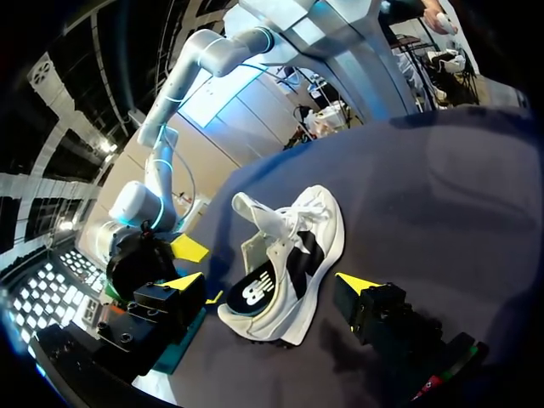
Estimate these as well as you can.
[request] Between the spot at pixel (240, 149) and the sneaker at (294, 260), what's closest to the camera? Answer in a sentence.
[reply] Of the spot at pixel (240, 149) and the sneaker at (294, 260), the one in front from the camera's view is the sneaker at (294, 260).
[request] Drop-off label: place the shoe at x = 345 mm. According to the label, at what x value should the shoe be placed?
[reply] 345 mm
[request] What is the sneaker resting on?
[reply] The sneaker is on a dark, flat surface.
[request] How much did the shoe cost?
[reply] Can't tell from the photo.
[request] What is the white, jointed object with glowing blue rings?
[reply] A robot arm
